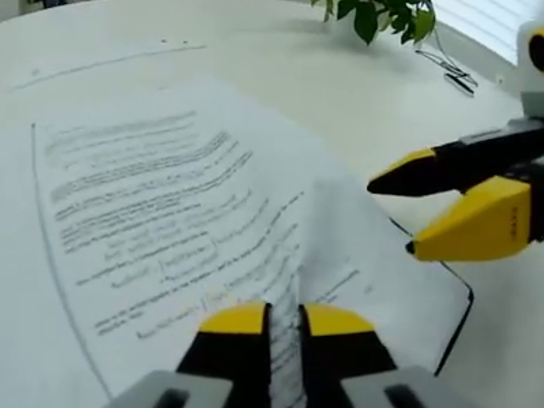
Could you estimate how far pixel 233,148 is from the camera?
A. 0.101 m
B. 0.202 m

B

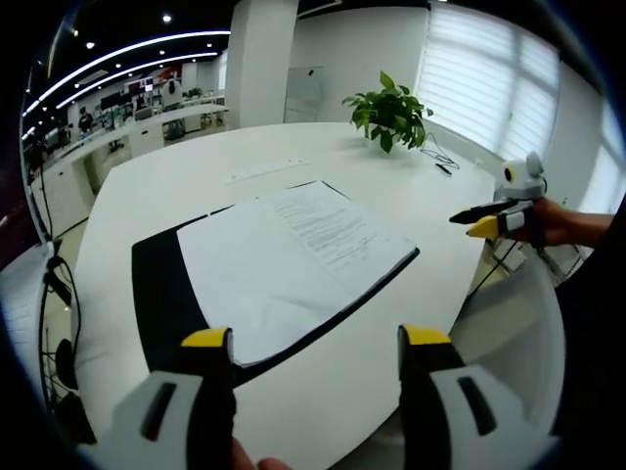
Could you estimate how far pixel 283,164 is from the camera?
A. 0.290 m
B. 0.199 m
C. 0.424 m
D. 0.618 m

D

